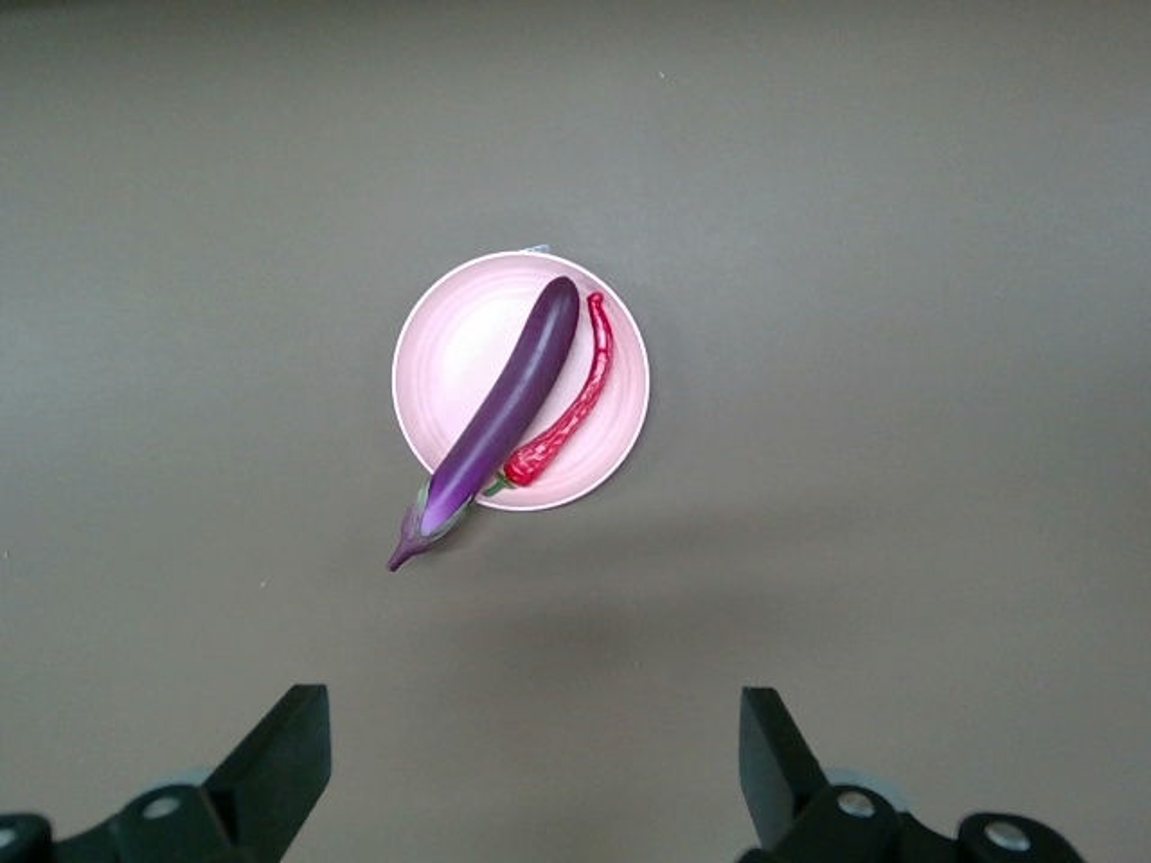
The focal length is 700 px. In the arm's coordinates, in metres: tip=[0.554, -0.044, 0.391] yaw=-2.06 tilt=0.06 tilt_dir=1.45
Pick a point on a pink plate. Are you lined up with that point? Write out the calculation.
Pink plate: at (461, 331)
Going straight down, the gripper lands at: (596, 465)
Error right in the image ≈ -0.105 m
Error up in the image ≈ 0.106 m
Image right, in the arm's axes = (cos(yaw), sin(yaw)) = (cos(-2.06), sin(-2.06)) = (-0.470, -0.883)
Image up, in the arm's axes = (-sin(yaw), cos(yaw)) = (0.883, -0.470)
Move = error right · image right + error up · image up = -0.105 · (-0.470, -0.883) + 0.106 · (0.883, -0.470) = (0.143, 0.043) m
Target = tip + move = (0.554, -0.044) + (0.143, 0.043) = (0.697, -0.001) m
Length of the move = √(0.143² + 0.043²) = 0.149 m
Lined up (within 0.02 m)? 0.149 ≥ 0.02, so no
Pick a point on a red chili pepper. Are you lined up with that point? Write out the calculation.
Red chili pepper: at (533, 457)
Going straight down, the gripper lands at: (596, 465)
Error right in the image ≈ -0.049 m
Error up in the image ≈ 0.008 m
Image right, in the arm's axes = (cos(yaw), sin(yaw)) = (cos(-2.06), sin(-2.06)) = (-0.470, -0.883)
Image up, in the arm's axes = (-sin(yaw), cos(yaw)) = (0.883, -0.470)
Move = error right · image right + error up · image up = -0.049 · (-0.470, -0.883) + 0.008 · (0.883, -0.470) = (0.030, 0.040) m
Target = tip + move = (0.554, -0.044) + (0.030, 0.040) = (0.584, -0.004) m
Length of the move = √(0.030² + 0.040²) = 0.050 m
Lined up (within 0.02 m)? 0.050 ≥ 0.02, so no
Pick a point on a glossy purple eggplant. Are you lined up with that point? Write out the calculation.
Glossy purple eggplant: at (526, 382)
Going straight down, the gripper lands at: (596, 465)
Error right in the image ≈ -0.049 m
Error up in the image ≈ 0.067 m
Image right, in the arm's axes = (cos(yaw), sin(yaw)) = (cos(-2.06), sin(-2.06)) = (-0.470, -0.883)
Image up, in the arm's axes = (-sin(yaw), cos(yaw)) = (0.883, -0.470)
Move = error right · image right + error up · image up = -0.049 · (-0.470, -0.883) + 0.067 · (0.883, -0.470) = (0.082, 0.012) m
Target = tip + move = (0.554, -0.044) + (0.082, 0.012) = (0.636, -0.032) m
Length of the move = √(0.082² + 0.012²) = 0.083 m
Lined up (within 0.02 m)? 0.083 ≥ 0.02, so no
